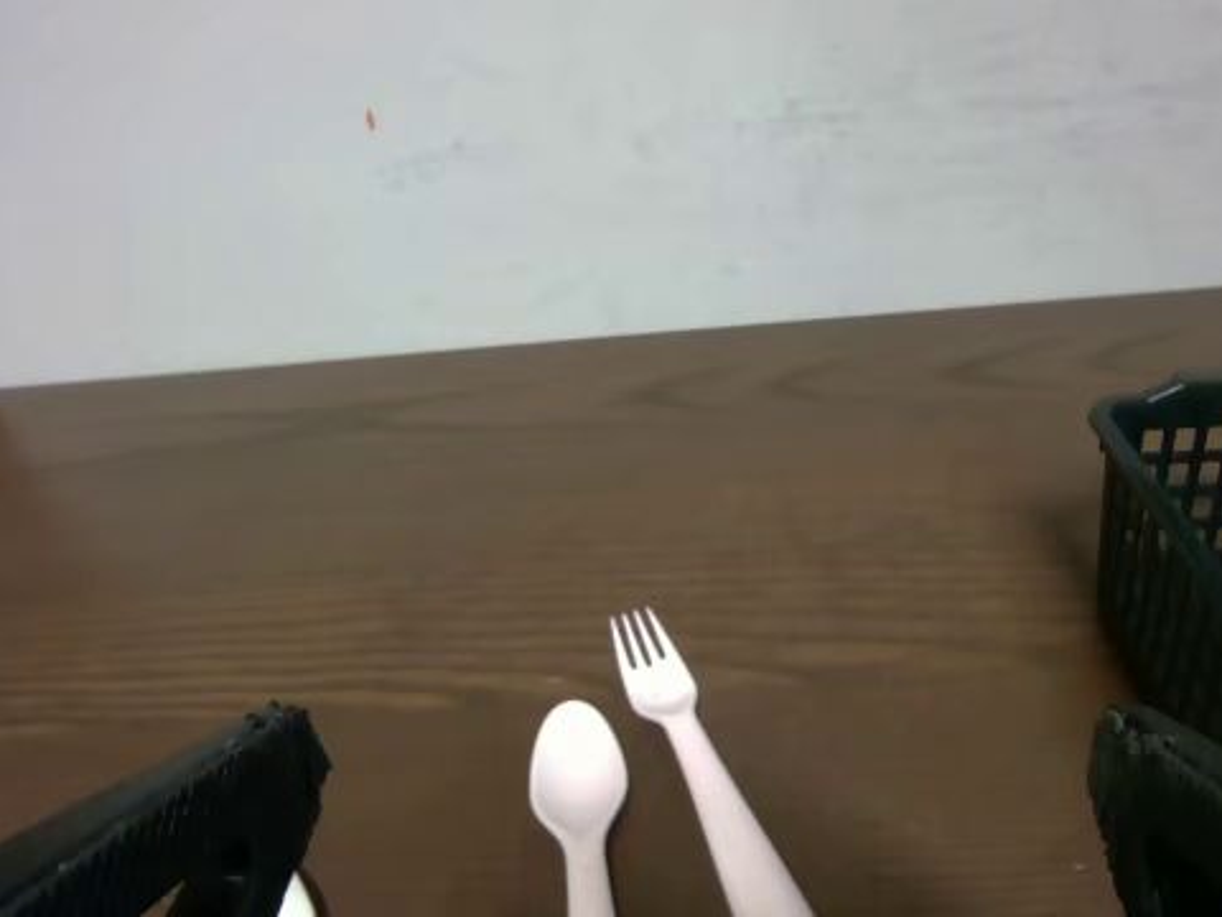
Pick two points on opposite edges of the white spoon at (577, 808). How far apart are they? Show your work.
Real span ~ 2.8 cm
Edge pixels: (533, 808), (617, 808)
Apparent span = 617 - 533 = 84 px
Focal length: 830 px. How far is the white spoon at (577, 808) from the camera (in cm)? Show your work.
Depth = focal length * real span / apparent span = 830 * 2.8 / 84 = 27.7 cm
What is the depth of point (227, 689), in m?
0.340
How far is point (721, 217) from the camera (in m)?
0.572
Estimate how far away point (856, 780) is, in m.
0.280
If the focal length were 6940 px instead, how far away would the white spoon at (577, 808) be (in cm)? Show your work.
Depth = focal length * real span / apparent span = 6940 * 2.8 / 84 = 231.3 cm
